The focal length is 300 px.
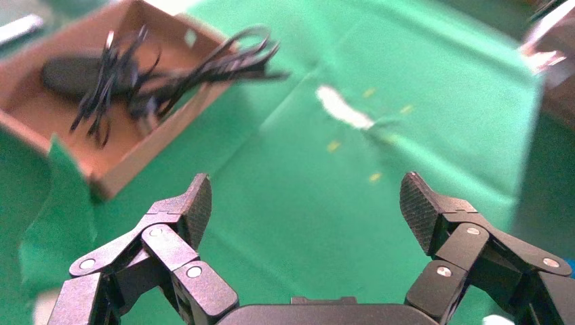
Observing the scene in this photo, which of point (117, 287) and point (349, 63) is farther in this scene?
point (349, 63)

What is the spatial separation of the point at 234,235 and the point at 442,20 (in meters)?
0.591

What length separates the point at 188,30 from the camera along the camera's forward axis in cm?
42.2

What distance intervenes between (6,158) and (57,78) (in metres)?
0.113

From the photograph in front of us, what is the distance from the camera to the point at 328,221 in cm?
35.0

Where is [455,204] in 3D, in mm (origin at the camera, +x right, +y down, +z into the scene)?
(69, 16, 121)

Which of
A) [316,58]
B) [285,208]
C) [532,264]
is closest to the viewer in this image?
[532,264]

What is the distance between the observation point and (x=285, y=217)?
0.344m

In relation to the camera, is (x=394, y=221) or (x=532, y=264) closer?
(x=532, y=264)

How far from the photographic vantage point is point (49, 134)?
0.349 m

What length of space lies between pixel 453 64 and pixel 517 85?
0.405 ft

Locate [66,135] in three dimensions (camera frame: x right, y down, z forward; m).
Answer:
(-0.267, -0.037, 0.352)

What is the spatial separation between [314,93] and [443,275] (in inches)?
15.27

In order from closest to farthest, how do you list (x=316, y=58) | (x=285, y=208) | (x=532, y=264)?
(x=532, y=264) < (x=285, y=208) < (x=316, y=58)

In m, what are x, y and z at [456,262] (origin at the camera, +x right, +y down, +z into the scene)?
(0.051, 0.029, 0.089)

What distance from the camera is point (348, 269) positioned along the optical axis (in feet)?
1.071

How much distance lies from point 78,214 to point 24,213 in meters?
0.069

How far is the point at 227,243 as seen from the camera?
0.319 meters

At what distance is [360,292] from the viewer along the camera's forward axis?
12.45 inches

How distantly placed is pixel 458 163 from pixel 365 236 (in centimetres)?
19.2

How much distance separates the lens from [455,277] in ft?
0.265

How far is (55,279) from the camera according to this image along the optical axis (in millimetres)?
265
